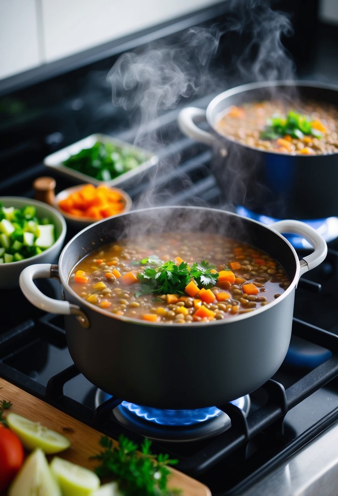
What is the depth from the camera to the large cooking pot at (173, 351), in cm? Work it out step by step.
Edges: (28, 266), (320, 264)
Actual size across the view: about 24.7 cm
Apparent size = sqrt((320 - 28)^2 + (266 - 264)^2) = 292 px
Focal length: about 1190 px
Depth = focal length * actual size / apparent size = 1190 * 24.7 / 292 = 100.7 cm
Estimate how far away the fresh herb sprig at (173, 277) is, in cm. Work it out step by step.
Edges: (137, 274), (218, 278)
Actual size across the view: about 7.4 cm
Apparent size = sqrt((218 - 137)^2 + (278 - 274)^2) = 81 px
Depth = focal length * actual size / apparent size = 1190 * 7.4 / 81 = 108.7 cm
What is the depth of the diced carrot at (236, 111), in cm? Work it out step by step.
Edges: (228, 113), (245, 113)
Actual size across the view: about 2.0 cm
Apparent size = 245 - 228 = 17 px
Depth = focal length * actual size / apparent size = 1190 * 2.0 / 17 = 140.0 cm
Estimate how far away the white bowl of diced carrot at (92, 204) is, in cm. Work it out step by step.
Edges: (61, 214), (125, 192)
Actual size across the view: about 7.6 cm
Apparent size = sqrt((125 - 61)^2 + (214 - 192)^2) = 68 px
Depth = focal length * actual size / apparent size = 1190 * 7.6 / 68 = 133.0 cm
